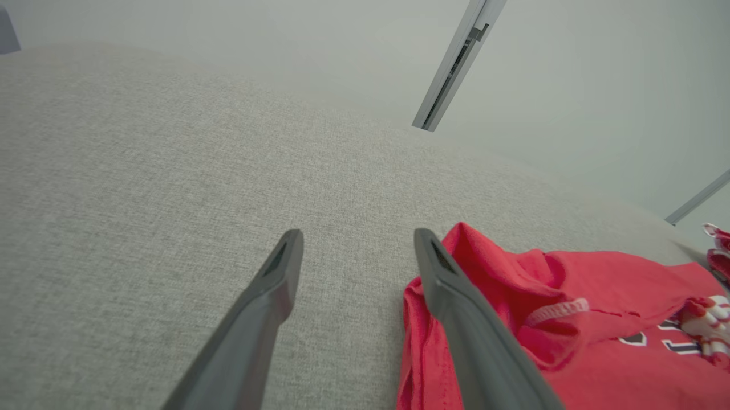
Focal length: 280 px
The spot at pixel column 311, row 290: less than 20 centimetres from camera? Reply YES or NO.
YES
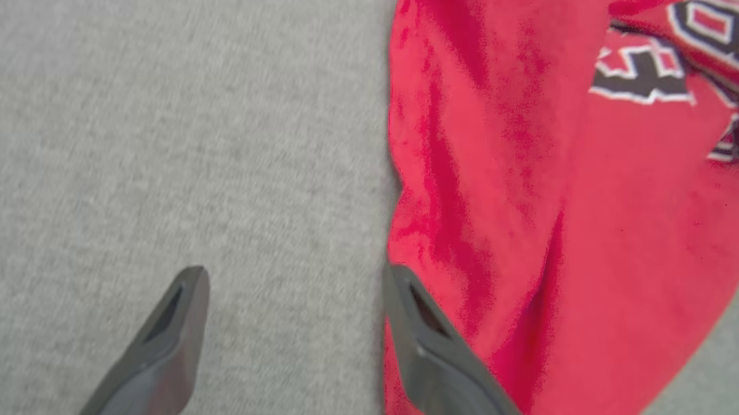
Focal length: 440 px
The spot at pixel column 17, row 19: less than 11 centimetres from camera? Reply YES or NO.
NO
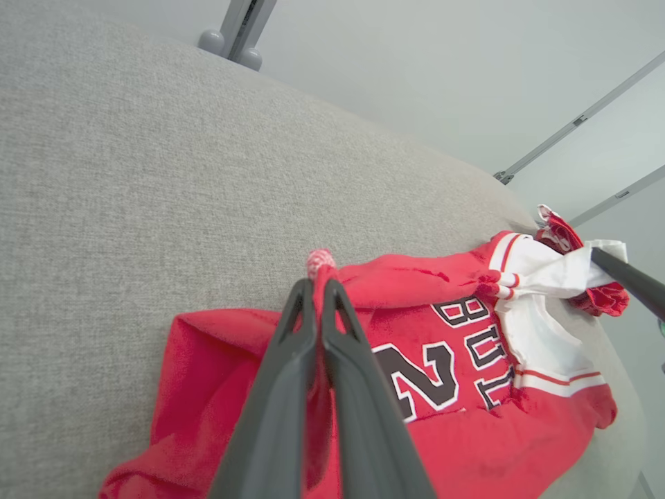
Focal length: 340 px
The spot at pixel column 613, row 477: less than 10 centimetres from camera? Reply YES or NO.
NO
